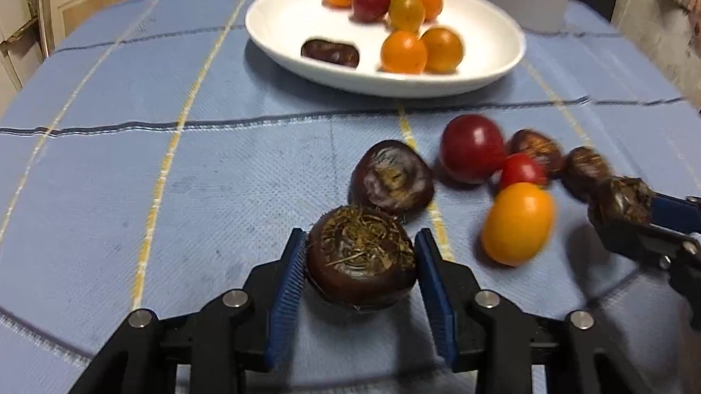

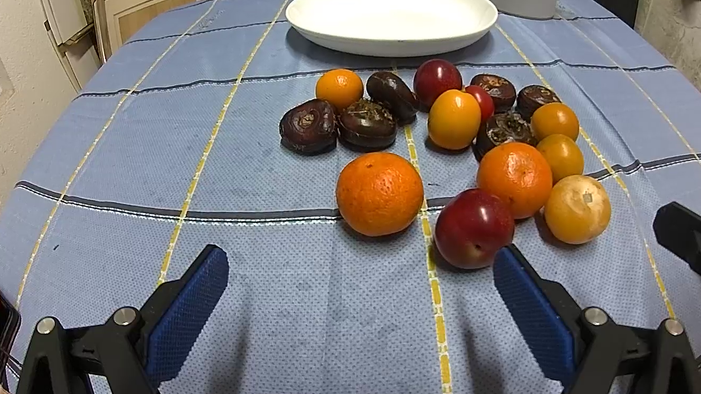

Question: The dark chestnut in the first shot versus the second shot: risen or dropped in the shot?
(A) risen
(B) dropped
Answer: B

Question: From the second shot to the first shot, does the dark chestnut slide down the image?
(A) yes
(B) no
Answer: A

